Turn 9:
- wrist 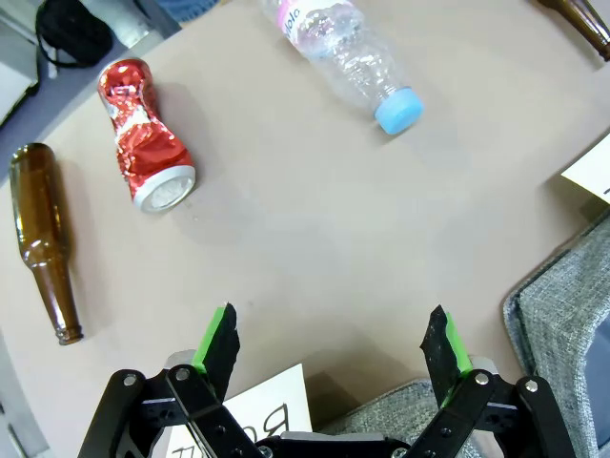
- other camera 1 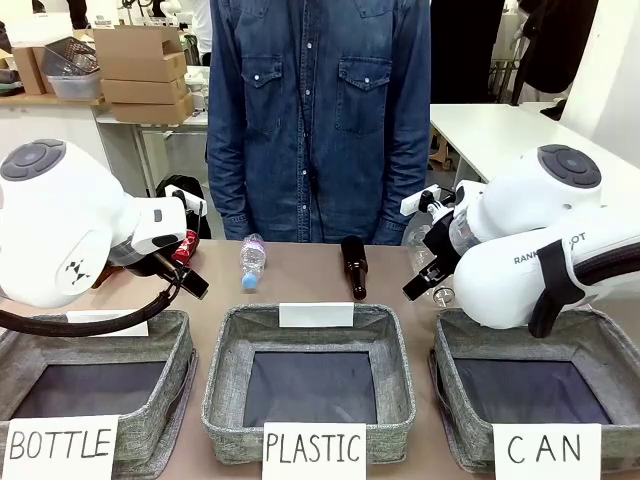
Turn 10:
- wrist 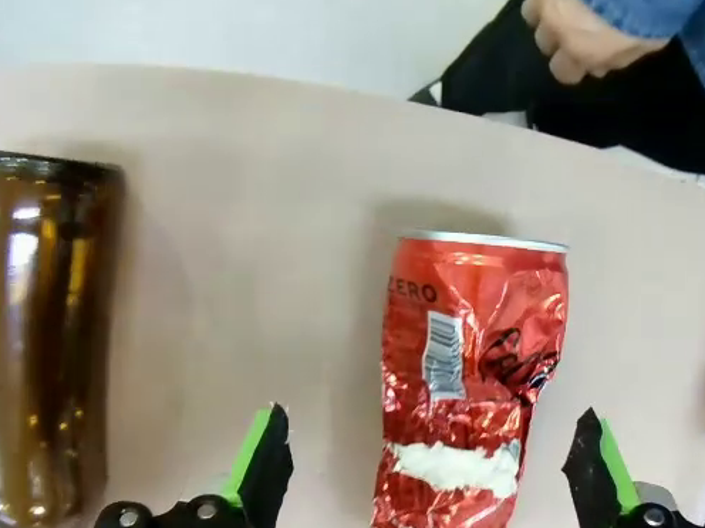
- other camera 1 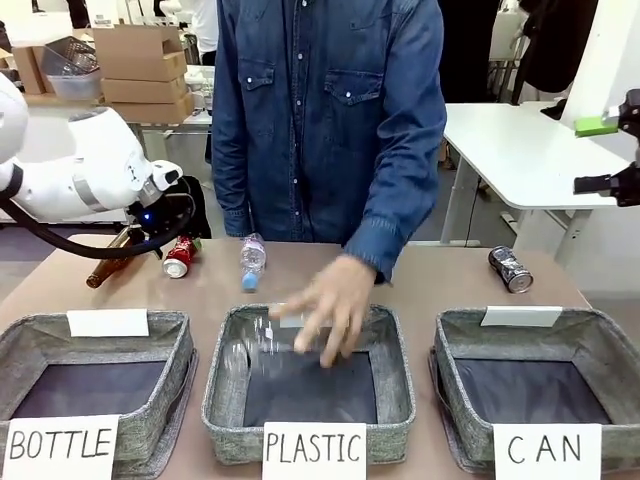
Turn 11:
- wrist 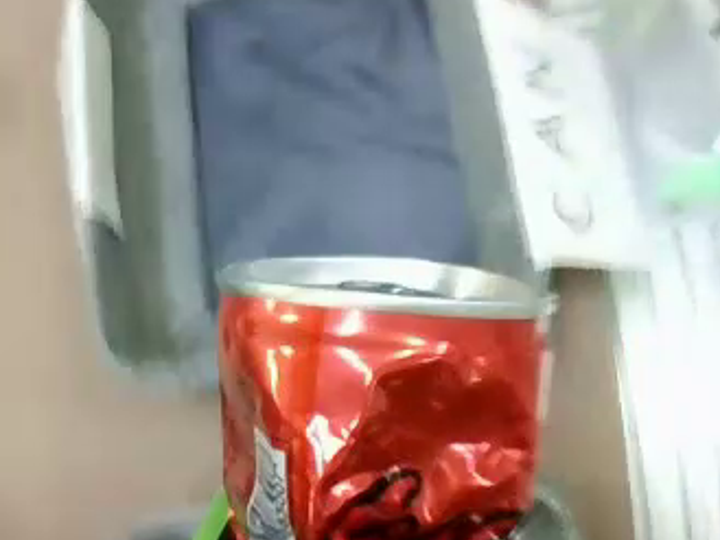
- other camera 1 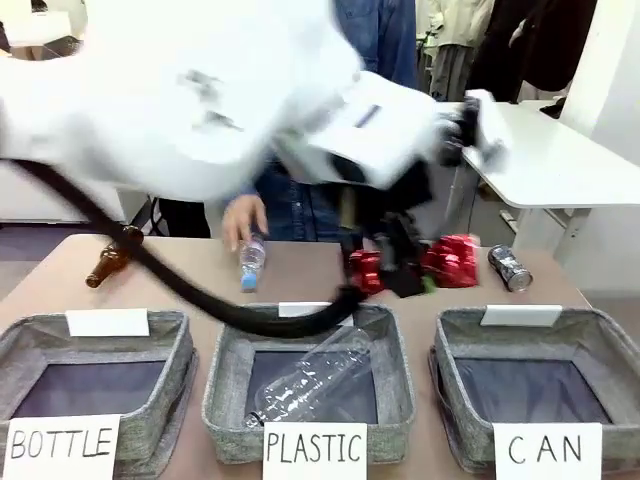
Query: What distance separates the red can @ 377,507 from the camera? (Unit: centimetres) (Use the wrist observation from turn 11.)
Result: 10.0 cm
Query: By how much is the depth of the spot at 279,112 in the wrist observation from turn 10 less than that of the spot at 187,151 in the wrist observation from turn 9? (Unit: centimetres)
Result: 7.4 cm
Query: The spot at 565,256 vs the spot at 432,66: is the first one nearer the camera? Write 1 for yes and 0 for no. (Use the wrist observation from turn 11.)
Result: 1
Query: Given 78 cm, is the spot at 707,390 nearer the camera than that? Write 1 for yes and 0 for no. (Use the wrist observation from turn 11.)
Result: 1
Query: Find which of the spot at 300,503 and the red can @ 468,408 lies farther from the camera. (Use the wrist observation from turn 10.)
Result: the spot at 300,503
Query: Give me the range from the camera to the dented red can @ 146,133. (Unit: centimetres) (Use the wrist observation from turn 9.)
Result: 22.6 cm
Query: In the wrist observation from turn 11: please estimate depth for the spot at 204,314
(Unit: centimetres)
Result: 45.9 cm
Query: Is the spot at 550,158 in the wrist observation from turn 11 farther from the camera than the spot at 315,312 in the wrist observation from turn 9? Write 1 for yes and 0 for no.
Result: 1
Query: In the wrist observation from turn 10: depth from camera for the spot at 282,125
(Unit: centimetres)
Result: 16.9 cm
